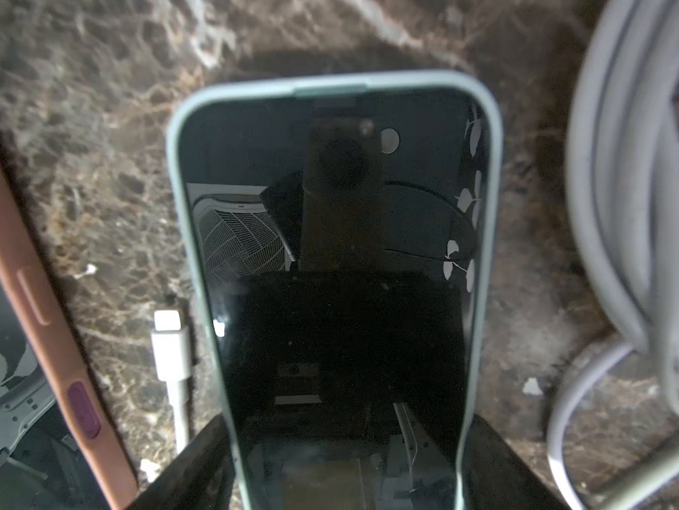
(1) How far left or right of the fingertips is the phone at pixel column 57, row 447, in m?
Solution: left by 0.106
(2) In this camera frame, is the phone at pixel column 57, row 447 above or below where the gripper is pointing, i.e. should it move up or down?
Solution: down
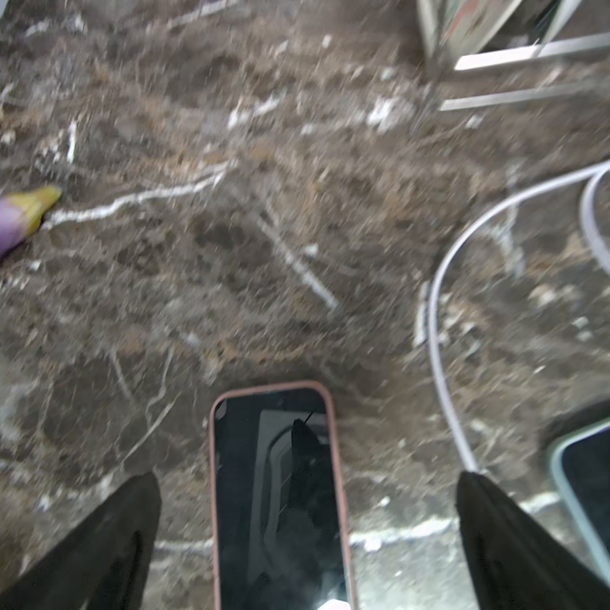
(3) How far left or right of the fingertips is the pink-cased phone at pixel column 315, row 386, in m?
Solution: right by 0.006
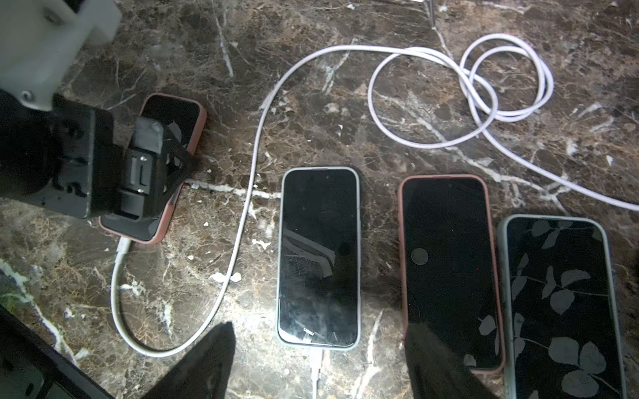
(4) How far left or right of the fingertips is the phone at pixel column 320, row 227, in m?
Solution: right by 0.003
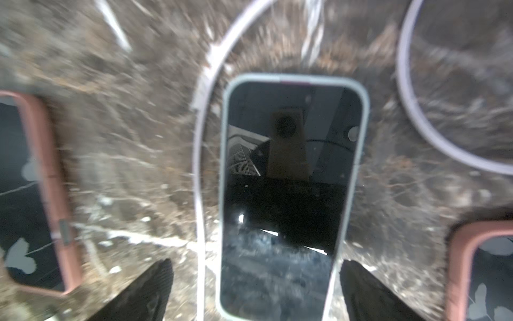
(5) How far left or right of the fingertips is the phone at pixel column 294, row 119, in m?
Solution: right by 0.023
